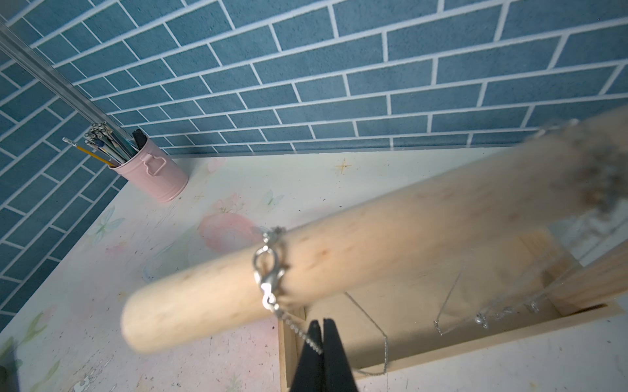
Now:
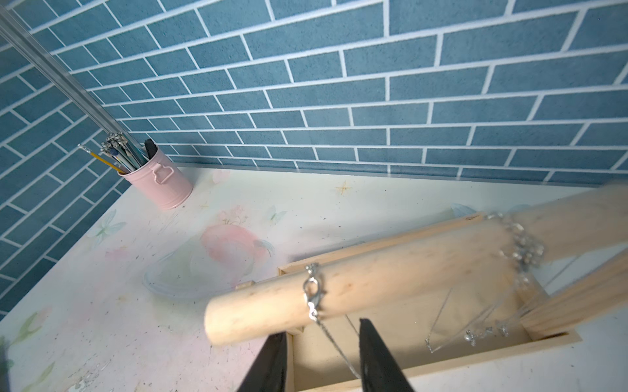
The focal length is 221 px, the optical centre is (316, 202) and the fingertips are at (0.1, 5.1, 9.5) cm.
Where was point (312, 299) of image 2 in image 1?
[266, 279]
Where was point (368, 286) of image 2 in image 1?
[352, 252]
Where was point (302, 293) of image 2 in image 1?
[252, 271]
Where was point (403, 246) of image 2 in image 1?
[406, 189]
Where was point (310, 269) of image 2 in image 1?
[268, 237]
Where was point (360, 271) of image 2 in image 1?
[341, 231]
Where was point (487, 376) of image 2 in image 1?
[509, 357]
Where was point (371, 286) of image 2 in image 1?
[357, 251]
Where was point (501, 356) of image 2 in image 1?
[526, 335]
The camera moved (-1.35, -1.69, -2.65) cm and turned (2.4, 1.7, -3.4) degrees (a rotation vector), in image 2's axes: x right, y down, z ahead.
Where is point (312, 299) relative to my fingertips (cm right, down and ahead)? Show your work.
Match in image 1: (266, 279)
Lens distortion: small
Without the rotation = (266, 279) rotated by (-2.4, -1.7, 3.4) degrees = (253, 287)
Shift in x = 253 - 312 = -59 px
Pixels from centre = 253 - 316 = -63 px
Depth = (focal length · move right - pixels from centre · move ahead) / shift = (221 · (-1.35) - (-63) · (-2.65)) / (-59) = (-298.35 - 166.95) / (-59) = -465.3 / (-59) = 7.9 cm
Right of the camera ≈ -0.2 cm
Down from the camera ≈ 3.2 cm
Offset = (right, down, depth) - fingertips = (-0.2, 3.2, 7.9) - (0.1, 5.1, 9.5) = (-0.3, -1.9, -1.6) cm
Between the fingers? no
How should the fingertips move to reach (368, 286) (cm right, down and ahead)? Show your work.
Match in image 1: (352, 252)
Lens distortion: small, but non-square pixels can throw off triangulation
Estimated depth ≈ 7.6 cm
Right of the camera ≈ 1.8 cm
Down from the camera ≈ 2.7 cm
Offset = (right, down, depth) - fingertips = (1.8, 2.7, 7.6) - (0.1, 5.1, 9.5) = (1.7, -2.4, -1.9) cm
Between the fingers? no
